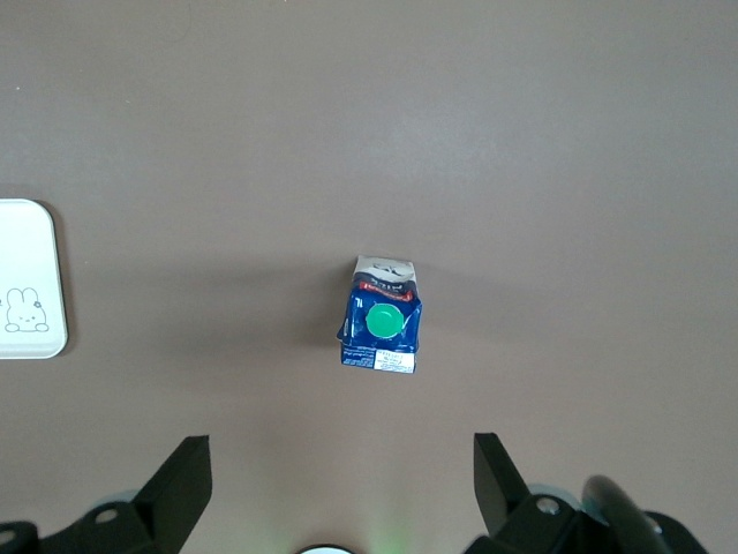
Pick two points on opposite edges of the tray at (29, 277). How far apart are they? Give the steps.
Physical span ~ 22.0 cm
Edge pixels: (34, 202), (34, 359)
Span in pixels = 359 - 202 = 157 px
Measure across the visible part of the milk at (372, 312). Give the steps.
Physical span ~ 6.9 cm
Edge pixels: (346, 310), (419, 318)
Span in pixels = sqrt((419 - 346)**2 + (318 - 310)**2) = 73 px
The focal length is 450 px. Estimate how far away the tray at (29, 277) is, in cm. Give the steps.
Distance = focal length * physical span / span in pixels = 450 * 22.0 / 157 = 63.1 cm
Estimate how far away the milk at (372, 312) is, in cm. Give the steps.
Distance = focal length * physical span / span in pixels = 450 * 6.9 / 73 = 42.5 cm
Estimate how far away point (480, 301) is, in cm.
62.3
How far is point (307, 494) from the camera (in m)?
0.676
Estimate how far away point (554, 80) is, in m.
0.569
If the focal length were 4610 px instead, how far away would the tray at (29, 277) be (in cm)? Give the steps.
Distance = focal length * physical span / span in pixels = 4610 * 22.0 / 157 = 646.0 cm
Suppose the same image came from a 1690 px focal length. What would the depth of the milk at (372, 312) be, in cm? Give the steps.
Distance = focal length * physical span / span in pixels = 1690 * 6.9 / 73 = 159.7 cm
